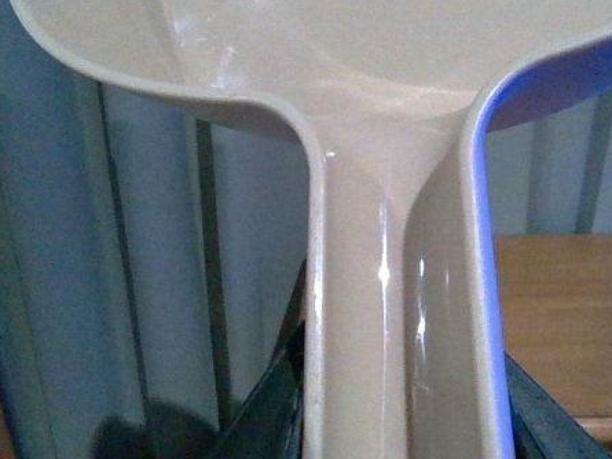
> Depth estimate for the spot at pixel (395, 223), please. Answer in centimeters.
approx. 10.0 cm
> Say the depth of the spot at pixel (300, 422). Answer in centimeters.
approx. 7.7 cm
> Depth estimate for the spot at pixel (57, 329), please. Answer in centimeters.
approx. 82.0 cm
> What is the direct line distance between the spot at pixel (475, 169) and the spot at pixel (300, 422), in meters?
approx. 0.044 m
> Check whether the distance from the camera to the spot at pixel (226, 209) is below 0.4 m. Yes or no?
no
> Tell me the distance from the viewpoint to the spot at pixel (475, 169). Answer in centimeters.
approx. 7.8 cm
